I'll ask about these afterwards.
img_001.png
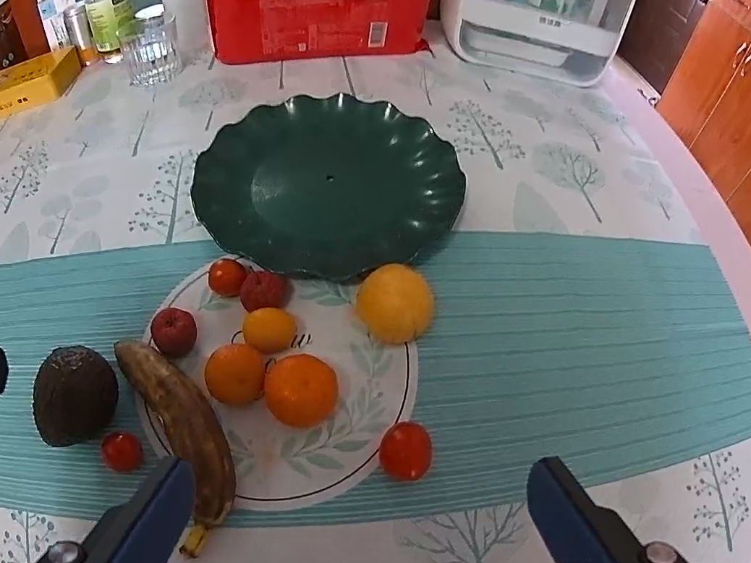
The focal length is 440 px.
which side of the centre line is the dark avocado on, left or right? left
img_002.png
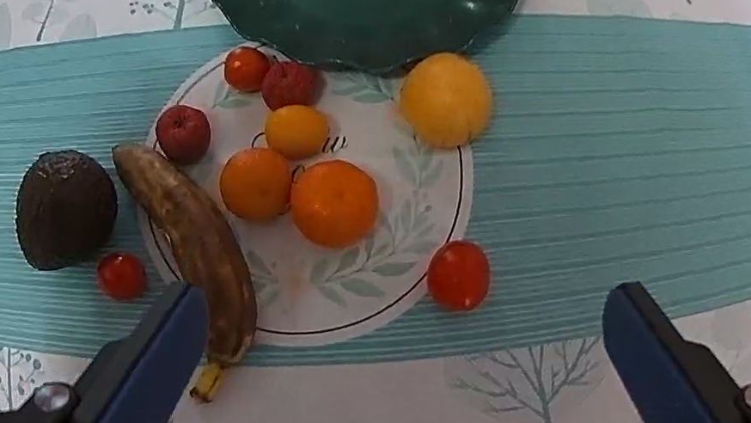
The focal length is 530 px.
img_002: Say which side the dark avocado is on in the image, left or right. left
